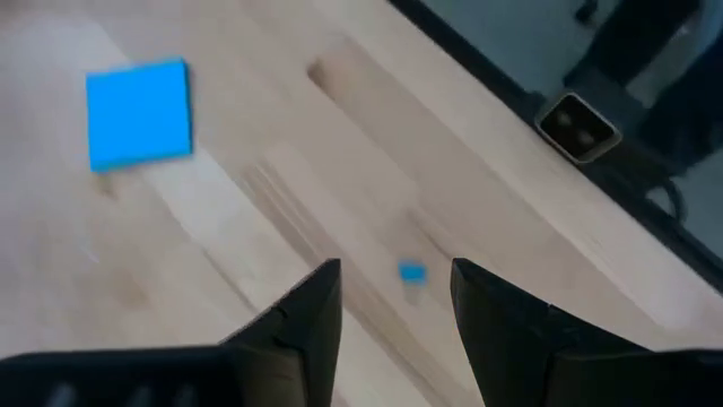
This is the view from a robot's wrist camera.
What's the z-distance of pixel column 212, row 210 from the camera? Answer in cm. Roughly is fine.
25 centimeters.
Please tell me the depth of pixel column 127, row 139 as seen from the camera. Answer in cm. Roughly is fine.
26 centimeters.
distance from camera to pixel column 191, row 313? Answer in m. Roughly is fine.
0.24 meters.
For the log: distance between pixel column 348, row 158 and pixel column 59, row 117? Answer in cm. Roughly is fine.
22 centimeters.
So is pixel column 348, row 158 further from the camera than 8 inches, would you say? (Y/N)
Y.
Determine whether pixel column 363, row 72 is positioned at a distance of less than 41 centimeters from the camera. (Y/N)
Y.
